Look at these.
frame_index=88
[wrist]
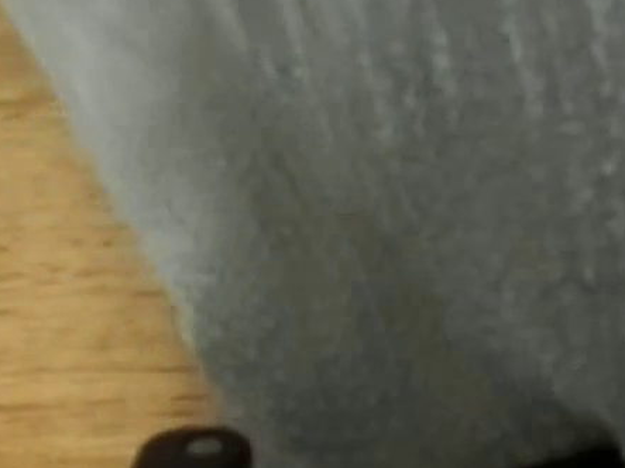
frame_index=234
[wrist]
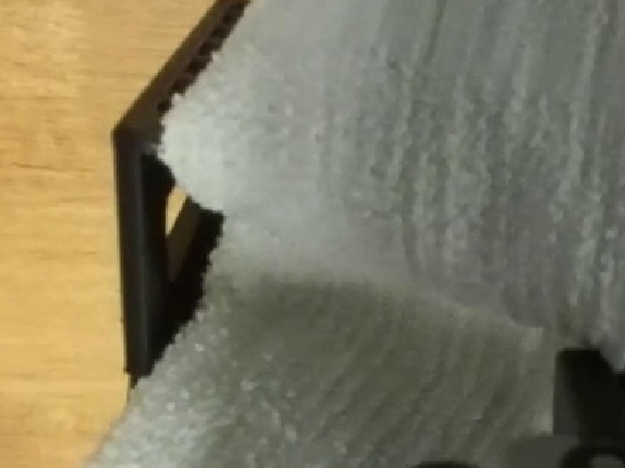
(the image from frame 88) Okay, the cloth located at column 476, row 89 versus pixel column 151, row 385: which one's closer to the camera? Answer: Going with the cloth located at column 476, row 89.
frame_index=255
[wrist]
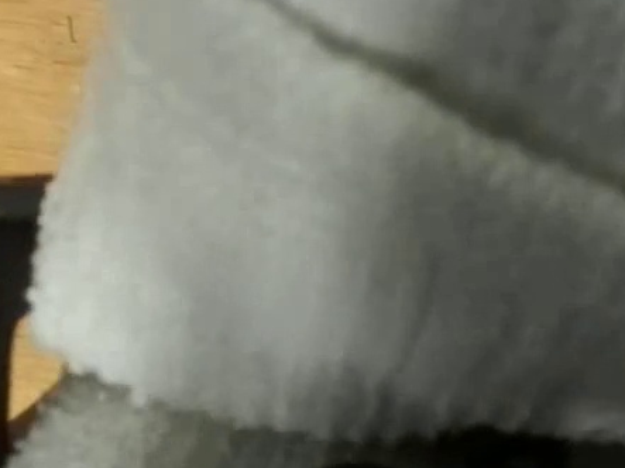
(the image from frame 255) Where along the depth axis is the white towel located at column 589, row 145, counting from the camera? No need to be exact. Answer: Around 12 cm.
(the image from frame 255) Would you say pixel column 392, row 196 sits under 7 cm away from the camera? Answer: no
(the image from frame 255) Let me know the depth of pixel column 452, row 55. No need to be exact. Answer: It's about 12 cm away.
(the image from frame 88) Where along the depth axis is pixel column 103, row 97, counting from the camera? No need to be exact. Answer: I'd estimate 16 cm.
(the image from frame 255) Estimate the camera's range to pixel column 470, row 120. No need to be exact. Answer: It's 12 cm away.
